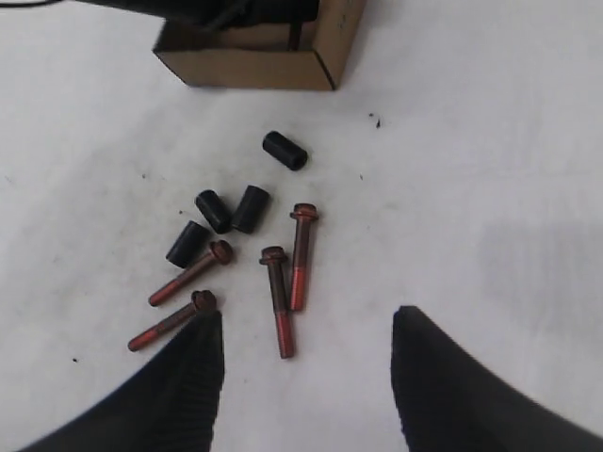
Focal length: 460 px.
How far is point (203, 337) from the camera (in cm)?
10.1
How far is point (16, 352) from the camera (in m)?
0.382
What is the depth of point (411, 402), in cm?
10.3
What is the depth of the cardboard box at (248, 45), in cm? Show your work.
Actual span: about 15.6 cm
Opposite edges: (155, 45), (350, 45)
Apparent span = 350 - 155 = 195 px
Depth = focal length * actual span / apparent span = 460 * 15.6 / 195 = 36.8 cm
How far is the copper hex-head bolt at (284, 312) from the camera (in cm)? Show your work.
Actual span: about 7.3 cm
Opposite edges: (270, 247), (293, 353)
Apparent span = sqrt((293 - 270)^2 + (353 - 247)^2) = 108 px
Depth = focal length * actual span / apparent span = 460 * 7.3 / 108 = 31.1 cm
